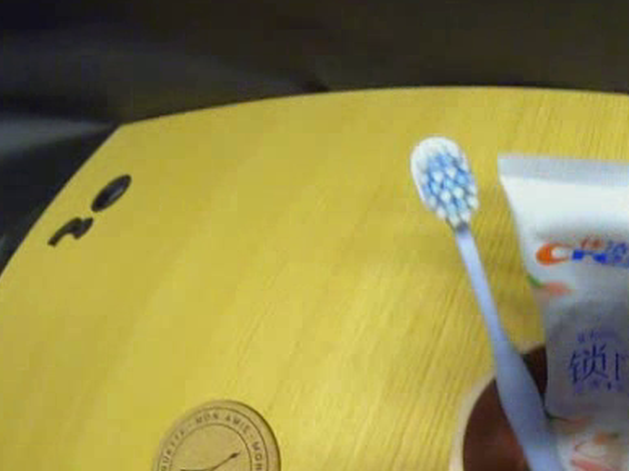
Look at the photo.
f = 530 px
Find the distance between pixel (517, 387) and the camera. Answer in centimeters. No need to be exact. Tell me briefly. The distance from the camera to pixel (517, 387) is 13 centimeters.
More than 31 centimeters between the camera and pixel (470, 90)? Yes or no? yes
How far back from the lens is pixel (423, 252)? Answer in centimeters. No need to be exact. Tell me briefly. The z-distance from the camera to pixel (423, 252) is 31 centimeters.
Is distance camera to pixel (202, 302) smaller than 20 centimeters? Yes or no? no
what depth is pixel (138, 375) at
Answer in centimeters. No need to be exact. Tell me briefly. Relative to the camera, pixel (138, 375) sits at a depth of 34 centimeters.
